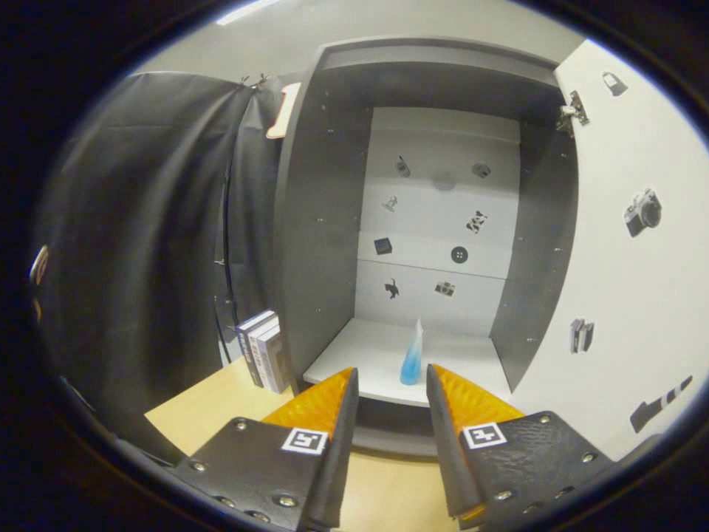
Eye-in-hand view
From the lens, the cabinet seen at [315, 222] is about 0.382m away.
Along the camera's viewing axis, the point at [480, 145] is 0.463m out.
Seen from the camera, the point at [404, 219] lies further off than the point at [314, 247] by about 0.173m.
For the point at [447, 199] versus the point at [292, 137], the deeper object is the point at [447, 199].
